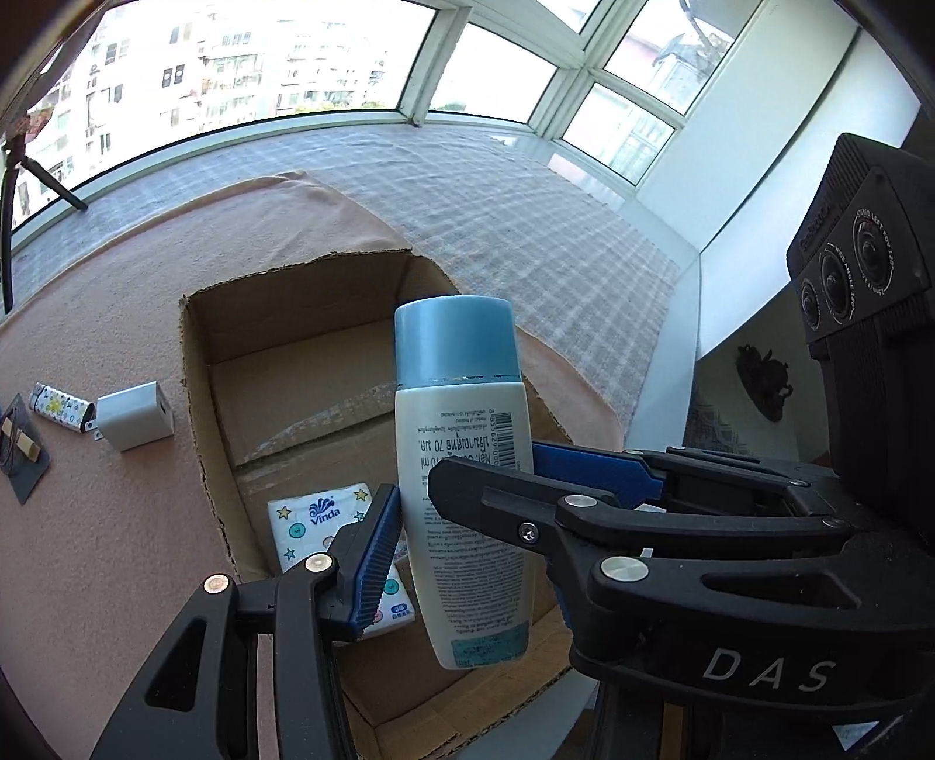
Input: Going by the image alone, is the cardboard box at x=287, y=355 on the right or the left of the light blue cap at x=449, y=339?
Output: left
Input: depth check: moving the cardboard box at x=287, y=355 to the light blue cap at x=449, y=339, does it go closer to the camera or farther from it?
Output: closer
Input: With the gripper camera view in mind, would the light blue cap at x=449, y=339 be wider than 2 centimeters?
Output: yes
